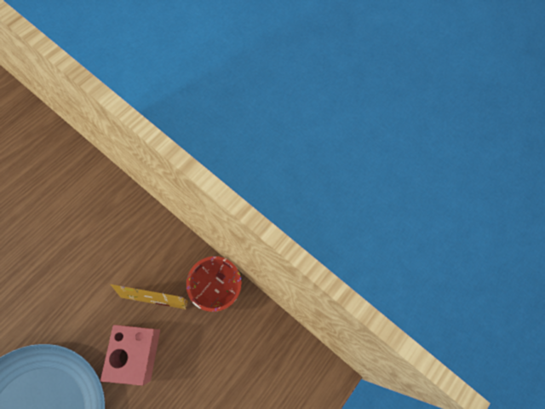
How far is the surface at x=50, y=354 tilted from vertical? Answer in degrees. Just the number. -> 63
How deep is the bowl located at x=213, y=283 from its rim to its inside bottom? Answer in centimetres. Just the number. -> 4.1
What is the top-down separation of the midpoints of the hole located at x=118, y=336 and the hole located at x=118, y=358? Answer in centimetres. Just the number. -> 3.1
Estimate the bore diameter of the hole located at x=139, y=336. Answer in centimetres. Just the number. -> 1.3
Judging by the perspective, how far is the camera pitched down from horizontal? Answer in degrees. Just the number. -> 71
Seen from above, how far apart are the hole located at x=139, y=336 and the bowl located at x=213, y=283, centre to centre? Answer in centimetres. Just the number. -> 13.8
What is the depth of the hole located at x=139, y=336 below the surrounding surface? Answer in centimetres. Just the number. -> 0.4
